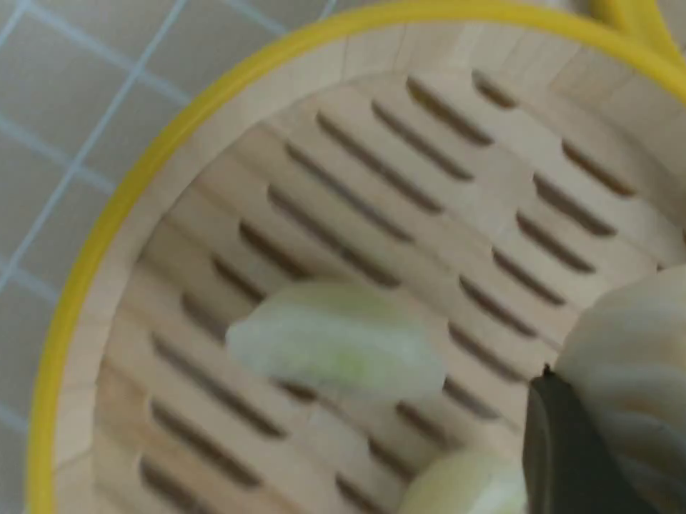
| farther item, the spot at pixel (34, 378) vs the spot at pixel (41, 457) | the spot at pixel (34, 378) |
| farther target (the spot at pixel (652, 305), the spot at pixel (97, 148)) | the spot at pixel (97, 148) |
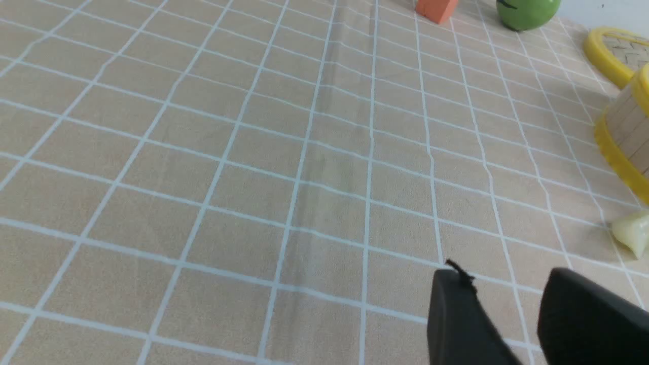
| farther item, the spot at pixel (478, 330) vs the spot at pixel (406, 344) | the spot at pixel (406, 344) |
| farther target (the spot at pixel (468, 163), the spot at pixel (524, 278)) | the spot at pixel (468, 163) |
